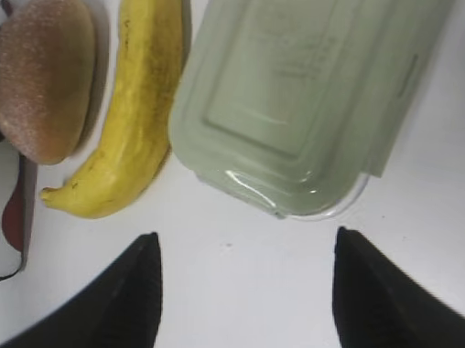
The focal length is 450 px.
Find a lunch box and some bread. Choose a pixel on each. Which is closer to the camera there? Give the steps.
Lunch box: at (312, 85), depth ≈ 18.7 cm
Bread: at (38, 75), depth ≈ 27.3 cm
Depths: 18.7 < 27.3
Closer: lunch box
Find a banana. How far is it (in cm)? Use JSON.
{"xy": [139, 102], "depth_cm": 25.9}
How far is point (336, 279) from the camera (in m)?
0.114
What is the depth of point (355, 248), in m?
0.104
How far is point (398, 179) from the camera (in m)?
0.226
